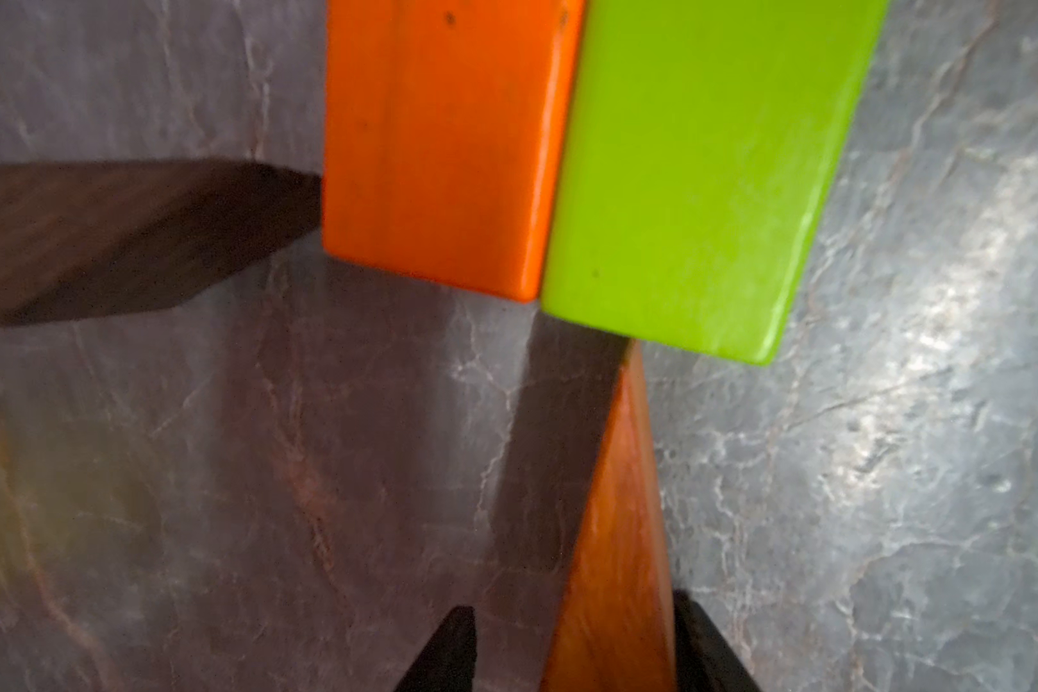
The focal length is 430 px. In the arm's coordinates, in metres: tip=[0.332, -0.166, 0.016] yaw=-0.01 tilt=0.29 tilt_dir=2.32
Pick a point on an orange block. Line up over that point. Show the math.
Orange block: pixel (449, 75)
Spot straight below the gripper: (580, 606)
Offset right in the image: about -0.009 m
Offset up in the image: about 0.093 m
Image right, in the arm's axes = (cos(yaw), sin(yaw)) = (cos(-0.01), sin(-0.01)) = (1.000, -0.010)
Image up, in the arm's axes = (-sin(yaw), cos(yaw)) = (0.010, 1.000)
Move = offset right * image right + offset up * image up = -0.009 * (1.000, -0.010) + 0.093 * (0.010, 1.000) = (-0.008, 0.093) m
Goal = tip + move = (0.332, -0.166) + (-0.008, 0.093) = (0.324, -0.073) m
Length of the move = sqrt((-0.008)^2 + 0.093^2) = 0.093 m
Lined up already (within 0.02 m)? 0.093 >= 0.02, so no
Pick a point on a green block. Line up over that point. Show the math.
Green block: pixel (718, 92)
Spot straight below the gripper: (580, 606)
Offset right in the image: about 0.020 m
Offset up in the image: about 0.089 m
Image right, in the arm's axes = (cos(yaw), sin(yaw)) = (cos(-0.01), sin(-0.01)) = (1.000, -0.010)
Image up, in the arm's axes = (-sin(yaw), cos(yaw)) = (0.010, 1.000)
Move = offset right * image right + offset up * image up = 0.020 * (1.000, -0.010) + 0.089 * (0.010, 1.000) = (0.021, 0.089) m
Goal = tip + move = (0.332, -0.166) + (0.021, 0.089) = (0.353, -0.077) m
Length of the move = sqrt(0.021^2 + 0.089^2) = 0.091 m
Lined up already (within 0.02 m)? 0.091 >= 0.02, so no
